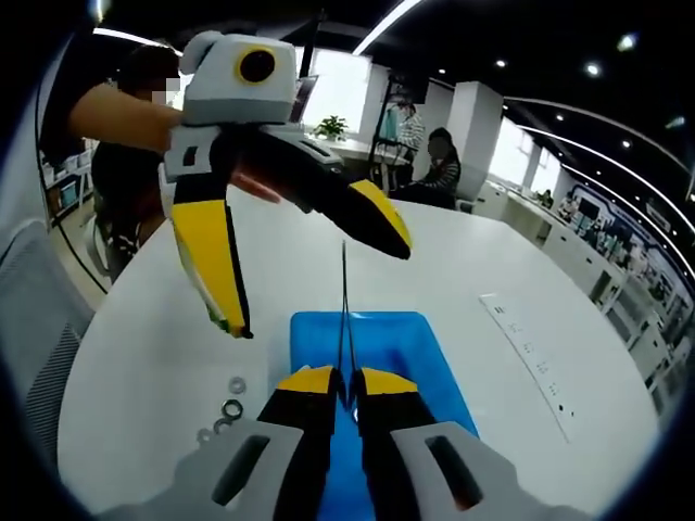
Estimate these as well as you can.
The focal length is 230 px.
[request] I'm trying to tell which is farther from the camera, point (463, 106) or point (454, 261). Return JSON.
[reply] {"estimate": "point (463, 106)"}
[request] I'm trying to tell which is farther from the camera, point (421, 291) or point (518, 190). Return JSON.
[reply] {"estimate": "point (518, 190)"}
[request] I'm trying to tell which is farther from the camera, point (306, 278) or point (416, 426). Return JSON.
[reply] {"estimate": "point (306, 278)"}
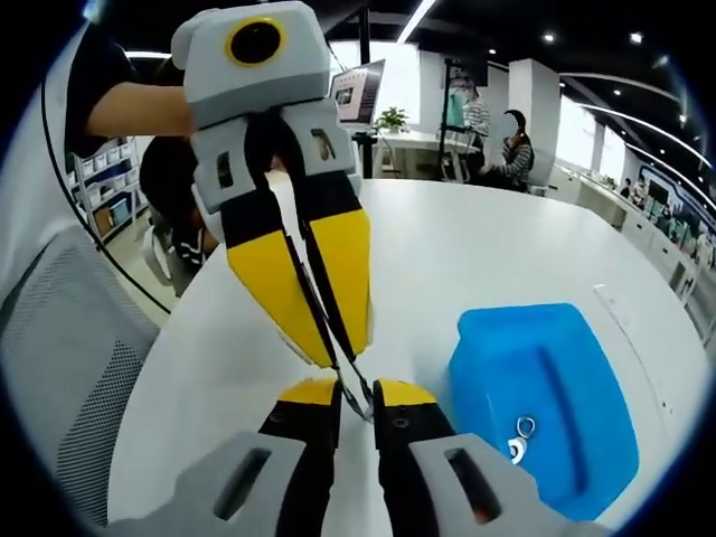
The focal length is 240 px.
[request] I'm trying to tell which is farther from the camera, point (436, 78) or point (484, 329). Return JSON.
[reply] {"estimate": "point (436, 78)"}
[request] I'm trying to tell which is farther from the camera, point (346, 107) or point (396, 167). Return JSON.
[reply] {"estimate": "point (396, 167)"}
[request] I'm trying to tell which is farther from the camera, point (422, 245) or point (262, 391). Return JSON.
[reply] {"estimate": "point (422, 245)"}
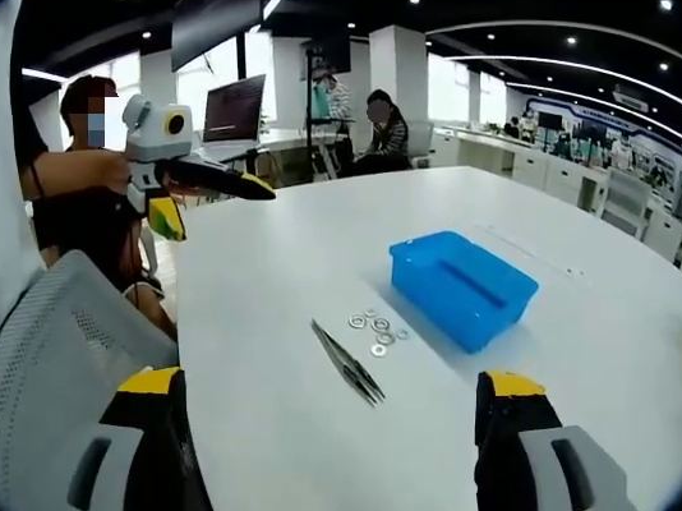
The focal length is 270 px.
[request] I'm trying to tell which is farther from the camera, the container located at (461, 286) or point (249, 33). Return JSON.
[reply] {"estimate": "point (249, 33)"}
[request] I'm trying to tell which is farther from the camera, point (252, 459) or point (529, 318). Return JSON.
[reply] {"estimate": "point (529, 318)"}
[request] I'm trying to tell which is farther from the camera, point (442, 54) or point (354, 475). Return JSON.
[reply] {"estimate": "point (442, 54)"}
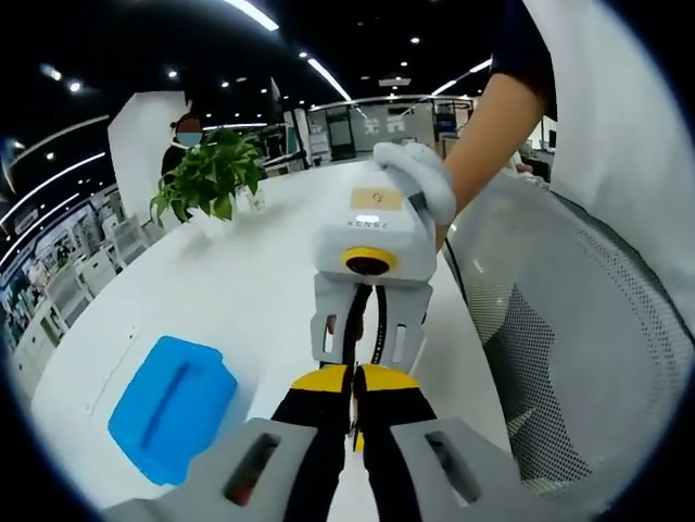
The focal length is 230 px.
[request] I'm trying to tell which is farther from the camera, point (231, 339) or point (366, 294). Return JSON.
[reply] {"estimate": "point (231, 339)"}
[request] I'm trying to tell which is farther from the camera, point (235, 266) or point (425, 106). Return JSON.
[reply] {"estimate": "point (425, 106)"}
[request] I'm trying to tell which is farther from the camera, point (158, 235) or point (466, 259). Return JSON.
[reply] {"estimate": "point (158, 235)"}
